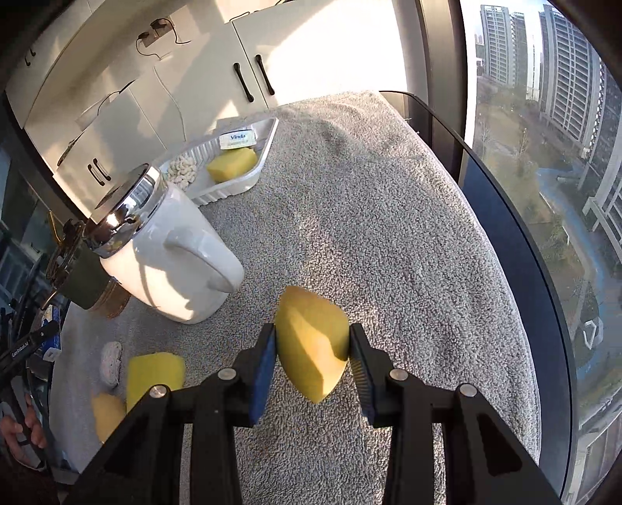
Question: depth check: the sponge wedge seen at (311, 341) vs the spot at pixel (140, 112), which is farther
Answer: spot at pixel (140, 112)

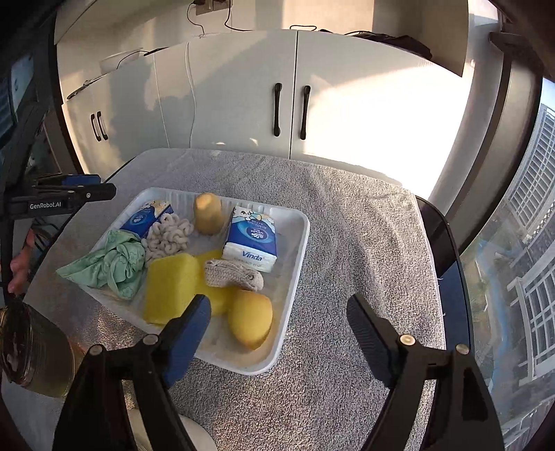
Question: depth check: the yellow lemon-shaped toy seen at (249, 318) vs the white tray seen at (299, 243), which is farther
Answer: white tray

